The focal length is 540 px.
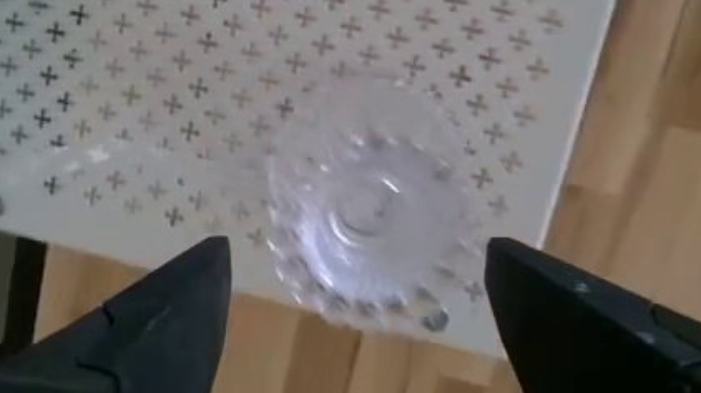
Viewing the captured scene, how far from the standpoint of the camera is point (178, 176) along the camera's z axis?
0.642 feet

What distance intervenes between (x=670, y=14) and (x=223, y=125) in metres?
0.287

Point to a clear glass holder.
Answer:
(367, 224)

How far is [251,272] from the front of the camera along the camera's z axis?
201mm

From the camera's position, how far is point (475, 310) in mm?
201

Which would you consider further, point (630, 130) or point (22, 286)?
point (22, 286)

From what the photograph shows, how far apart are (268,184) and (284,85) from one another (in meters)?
0.037

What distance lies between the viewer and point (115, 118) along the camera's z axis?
0.631 ft

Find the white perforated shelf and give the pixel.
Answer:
(191, 15)

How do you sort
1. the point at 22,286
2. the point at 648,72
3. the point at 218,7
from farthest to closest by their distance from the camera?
1. the point at 22,286
2. the point at 648,72
3. the point at 218,7

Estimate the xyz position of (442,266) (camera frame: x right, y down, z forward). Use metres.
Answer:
(0.033, 0.025, 0.198)

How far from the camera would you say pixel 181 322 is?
0.075 metres

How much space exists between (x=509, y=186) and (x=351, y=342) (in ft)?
0.740

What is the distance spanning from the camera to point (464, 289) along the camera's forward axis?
0.655ft

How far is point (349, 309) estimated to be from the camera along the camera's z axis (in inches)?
7.94

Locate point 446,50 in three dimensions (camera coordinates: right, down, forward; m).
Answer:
(0.033, -0.052, 0.190)

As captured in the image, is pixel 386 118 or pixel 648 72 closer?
pixel 386 118

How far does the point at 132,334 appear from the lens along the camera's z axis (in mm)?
65
